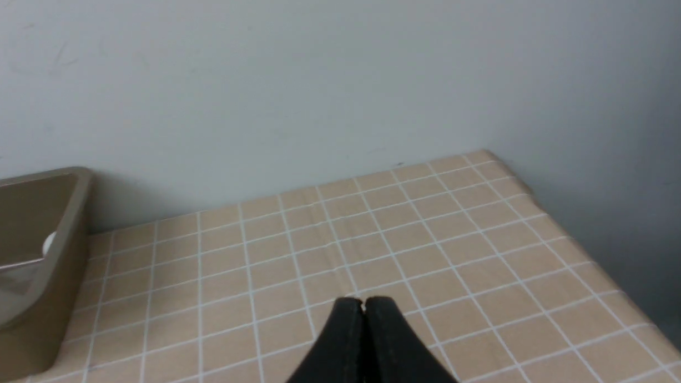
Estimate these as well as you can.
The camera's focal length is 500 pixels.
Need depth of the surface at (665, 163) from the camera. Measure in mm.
738
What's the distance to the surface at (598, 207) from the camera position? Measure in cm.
75.8
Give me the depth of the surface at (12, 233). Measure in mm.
543
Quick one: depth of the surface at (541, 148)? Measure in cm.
67.2
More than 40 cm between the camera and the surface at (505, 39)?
yes
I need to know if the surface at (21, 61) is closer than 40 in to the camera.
yes
